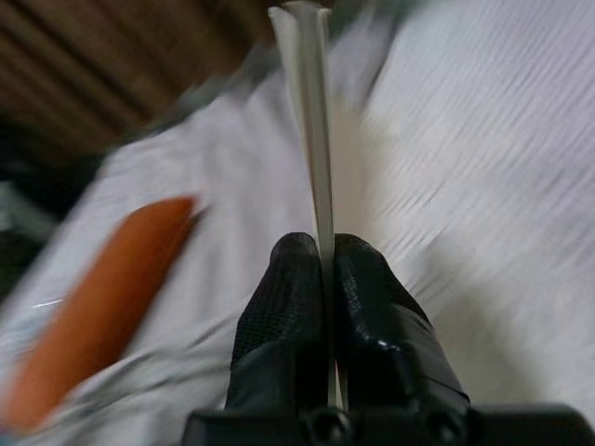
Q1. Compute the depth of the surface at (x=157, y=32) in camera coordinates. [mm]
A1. 1032 mm.

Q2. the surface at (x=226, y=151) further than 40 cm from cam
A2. Yes.

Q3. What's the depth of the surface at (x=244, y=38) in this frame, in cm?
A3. 93.4 cm.

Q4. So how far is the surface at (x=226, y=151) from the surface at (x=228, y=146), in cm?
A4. 2.5 cm.

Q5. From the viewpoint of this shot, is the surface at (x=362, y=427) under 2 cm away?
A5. No.

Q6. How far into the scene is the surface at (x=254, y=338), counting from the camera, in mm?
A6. 66 mm.

